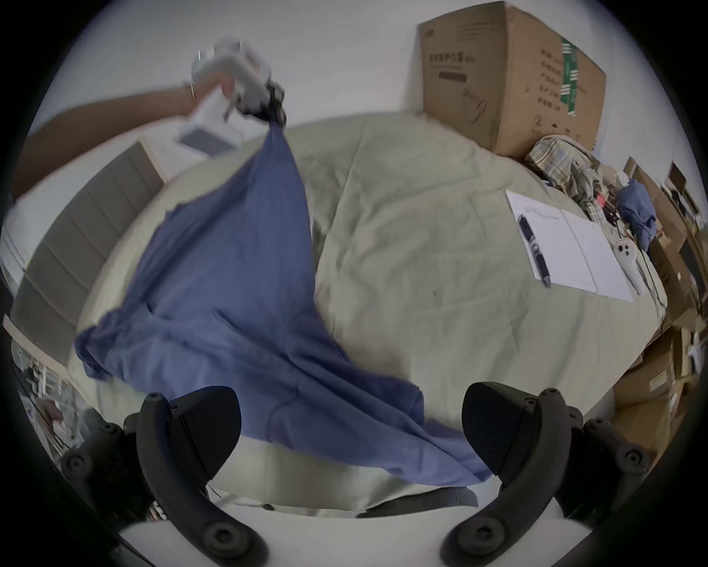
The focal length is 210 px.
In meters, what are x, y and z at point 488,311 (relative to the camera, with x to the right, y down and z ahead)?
(0.146, 0.029, 0.198)

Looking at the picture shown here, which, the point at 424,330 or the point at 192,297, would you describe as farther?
the point at 192,297

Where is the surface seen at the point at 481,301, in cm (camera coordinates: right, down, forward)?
(14.1, 2.0, 20.5)

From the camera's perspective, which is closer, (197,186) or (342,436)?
(342,436)

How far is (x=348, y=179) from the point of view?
36.6 centimetres

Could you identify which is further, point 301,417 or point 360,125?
point 360,125

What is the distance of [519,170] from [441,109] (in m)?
0.495

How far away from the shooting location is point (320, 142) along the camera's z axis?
1.749 feet

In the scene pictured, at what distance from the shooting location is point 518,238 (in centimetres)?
25.0

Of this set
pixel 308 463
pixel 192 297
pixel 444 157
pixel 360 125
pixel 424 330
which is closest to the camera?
pixel 308 463

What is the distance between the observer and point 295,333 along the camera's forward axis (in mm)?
204

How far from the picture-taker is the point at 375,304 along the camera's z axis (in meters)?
0.217

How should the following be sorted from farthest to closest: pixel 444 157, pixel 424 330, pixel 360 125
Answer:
1. pixel 360 125
2. pixel 444 157
3. pixel 424 330

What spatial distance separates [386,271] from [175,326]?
0.977 ft

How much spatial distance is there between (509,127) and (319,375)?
71.6cm

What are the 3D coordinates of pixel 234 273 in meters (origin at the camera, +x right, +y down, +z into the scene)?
(-0.165, -0.015, 0.260)

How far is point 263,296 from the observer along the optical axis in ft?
0.758

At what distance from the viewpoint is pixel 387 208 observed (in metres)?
0.304

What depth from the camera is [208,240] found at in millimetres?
309

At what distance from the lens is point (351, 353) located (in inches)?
7.55

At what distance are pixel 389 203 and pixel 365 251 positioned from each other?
10.8 cm

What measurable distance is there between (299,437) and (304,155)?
1.933 ft

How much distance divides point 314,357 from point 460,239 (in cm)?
23.2
